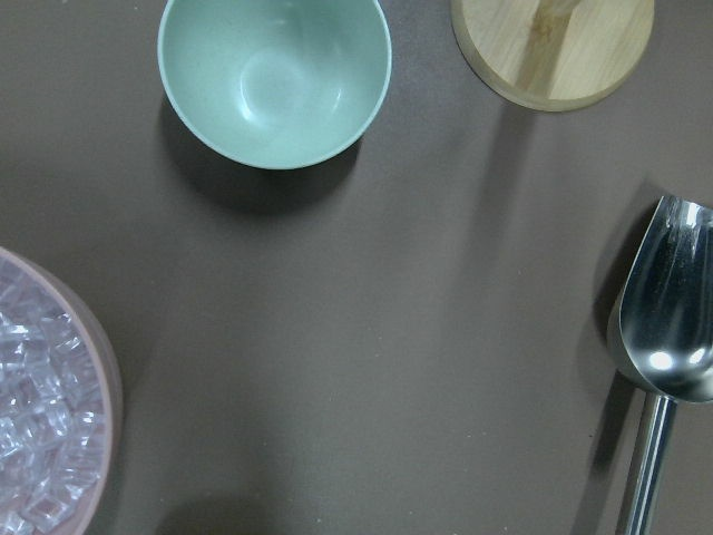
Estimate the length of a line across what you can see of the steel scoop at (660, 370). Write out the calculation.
True size ≈ 18.6 cm
Edge pixels: (660, 200), (660, 478)
Size in the image = 478 - 200 = 278 px
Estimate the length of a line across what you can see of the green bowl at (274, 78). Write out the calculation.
True size ≈ 12.9 cm
Edge pixels: (163, 84), (388, 84)
Size in the image = 388 - 163 = 225 px
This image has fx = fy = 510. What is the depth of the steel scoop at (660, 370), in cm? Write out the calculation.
Depth = focal length · true size / size in the image = 510 · 18.6 / 278 = 34.1 cm
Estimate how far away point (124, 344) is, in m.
0.34
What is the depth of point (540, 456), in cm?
37.1
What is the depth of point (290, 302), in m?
0.35
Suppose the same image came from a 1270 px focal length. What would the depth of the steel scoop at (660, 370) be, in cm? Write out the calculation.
Depth = focal length · true size / size in the image = 1270 · 18.6 / 278 = 85.0 cm
